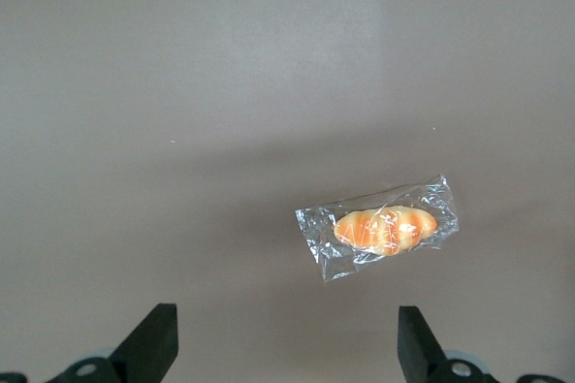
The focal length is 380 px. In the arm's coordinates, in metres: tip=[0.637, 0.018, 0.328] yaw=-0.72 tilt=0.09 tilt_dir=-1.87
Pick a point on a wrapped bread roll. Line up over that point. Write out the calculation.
Wrapped bread roll: pixel (382, 228)
Where the gripper would land: (292, 151)
Offset right in the picture ≈ 0.109 m
Offset up in the picture ≈ -0.093 m
Picture right, in the arm's axes = (cos(yaw), sin(yaw)) = (cos(-0.72), sin(-0.72)) = (0.752, -0.659)
Picture up, in the arm's axes = (-sin(yaw), cos(yaw)) = (0.659, 0.752)
Move = offset right · picture right + offset up · picture up = 0.109 · (0.752, -0.659) + (-0.093) · (0.659, 0.752) = (0.021, -0.142) m
Goal = tip + move = (0.637, 0.018) + (0.021, -0.142) = (0.658, -0.124) m
Distance to move = √(0.021² + (-0.142)²) = 0.144 m
Lined up to begin with (within 0.02 m)? 0.144 ≥ 0.02, so no
